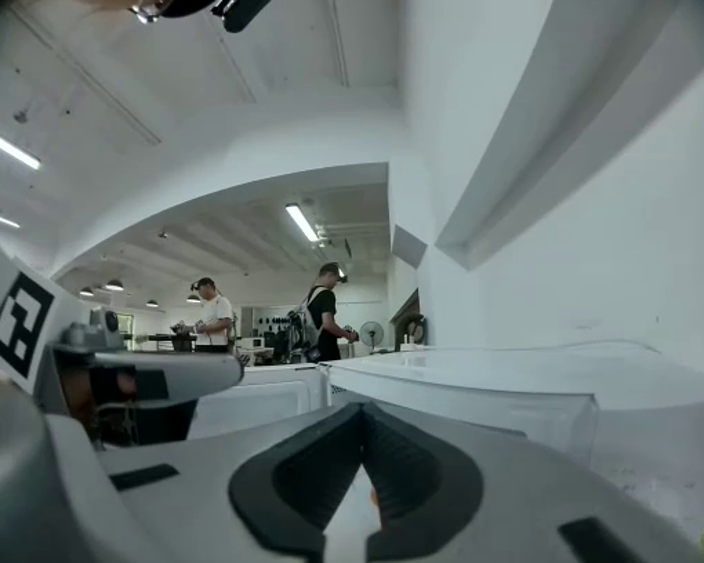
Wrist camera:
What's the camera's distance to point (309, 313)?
1.66 m
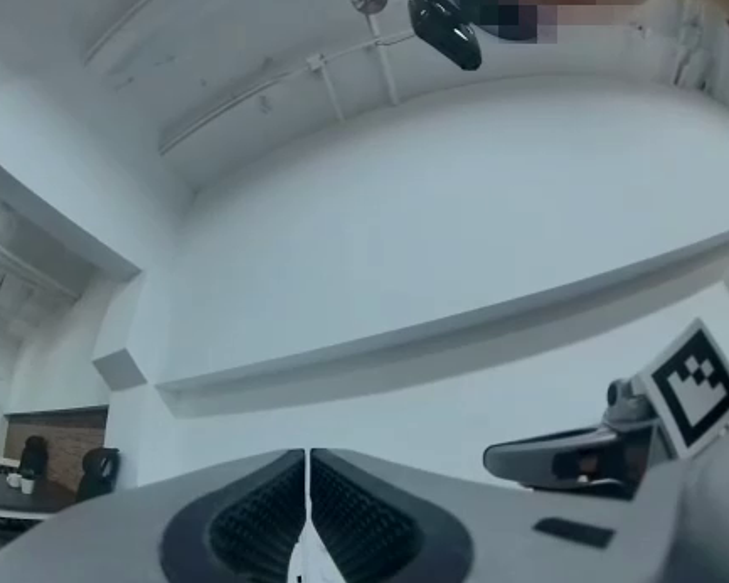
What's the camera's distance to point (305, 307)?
0.91 m
